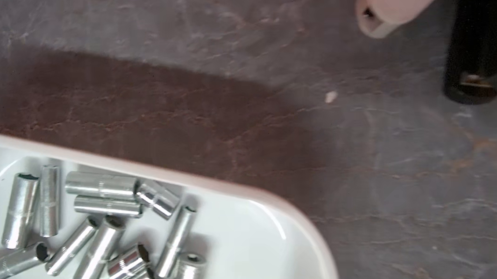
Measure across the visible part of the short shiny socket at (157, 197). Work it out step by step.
True span ≈ 2.9 cm
Edge pixels: (138, 185), (175, 209)
Span in pixels = √((175 − 138)² + (209 − 185)²) = 44 px
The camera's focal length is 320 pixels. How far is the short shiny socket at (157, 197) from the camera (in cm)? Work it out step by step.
Depth = focal length × true span ÷ span in pixels = 320 × 2.9 ÷ 44 = 21.1 cm
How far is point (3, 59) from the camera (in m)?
0.226
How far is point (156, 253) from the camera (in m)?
0.224
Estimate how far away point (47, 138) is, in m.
0.227
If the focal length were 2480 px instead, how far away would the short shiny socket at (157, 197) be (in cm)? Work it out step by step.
Depth = focal length × true span ÷ span in pixels = 2480 × 2.9 ÷ 44 = 163.5 cm
